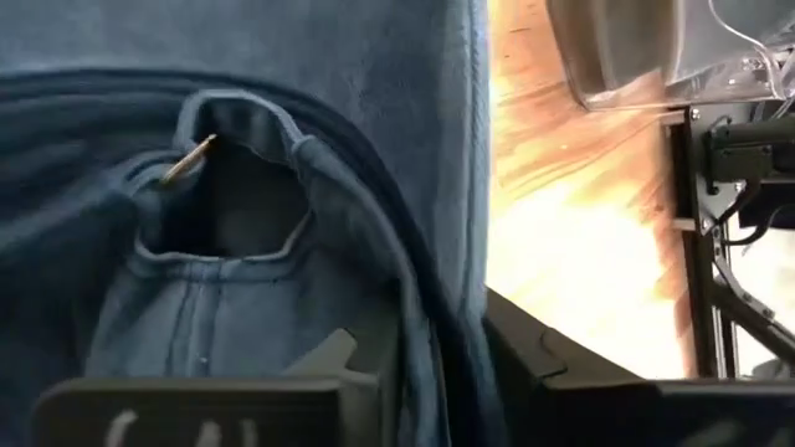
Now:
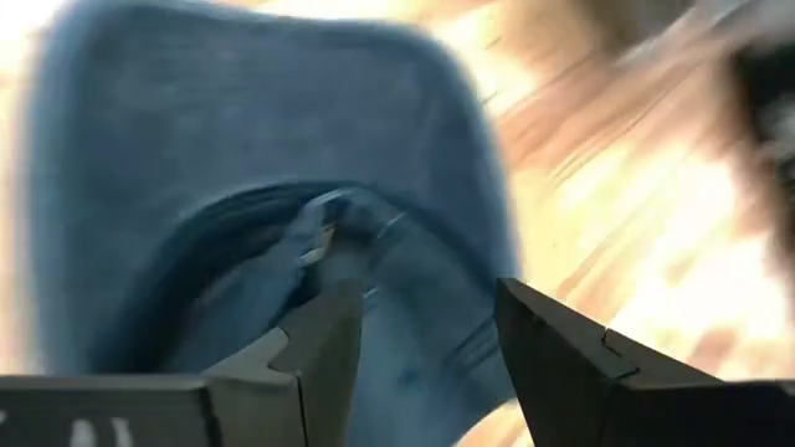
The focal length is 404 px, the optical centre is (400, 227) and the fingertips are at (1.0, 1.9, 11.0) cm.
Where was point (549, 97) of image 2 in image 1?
[517, 112]
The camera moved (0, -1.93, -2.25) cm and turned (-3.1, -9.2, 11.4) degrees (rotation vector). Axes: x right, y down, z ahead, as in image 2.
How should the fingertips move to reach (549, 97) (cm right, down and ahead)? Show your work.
Same point in image 1: (517, 112)
Lens distortion: small
Corrected for the turn = (517, 112) rotated by (3.1, 9.2, -11.4) degrees = (564, 51)
Shift in y = 51 − 97 = -46 px
Pixels from centre = 51 − 227 = -176 px
Depth = (focal length × move down − pixels from centre × move ahead) / shift = (404 × (-1.93) − (-176) × (-2.25)) / (-46) = (-779.72 − 396) / (-46) = -1175.72 / (-46) = 25.6 cm
Right of the camera ≈ 9.6 cm
Down from the camera ≈ -8.4 cm
From the fingertips = (right, down, depth) − fingertips = (9.6, -8.4, 25.6) − (1.0, 1.9, 11.0) = (8.6, -10.3, 14.6) cm
Would the fingertips close on that exact spot? no
